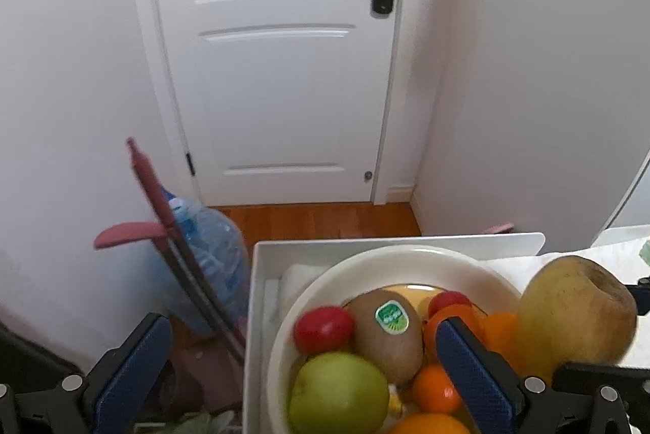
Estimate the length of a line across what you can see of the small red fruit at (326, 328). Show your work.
Real size: about 3.7 cm
Endpoints: (292, 336), (354, 323)
Size in the image = sqrt((354 - 292)^2 + (336 - 323)^2) = 63 px
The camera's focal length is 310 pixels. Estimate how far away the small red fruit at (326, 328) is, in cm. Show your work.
Distance from the camera = focal length * real size / size in the image = 310 * 3.7 / 63 = 18.2 cm
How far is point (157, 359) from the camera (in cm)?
9.3
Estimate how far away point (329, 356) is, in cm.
15.3
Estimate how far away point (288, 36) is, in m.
0.83
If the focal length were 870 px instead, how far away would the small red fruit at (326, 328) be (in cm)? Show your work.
Distance from the camera = focal length * real size / size in the image = 870 * 3.7 / 63 = 51.1 cm
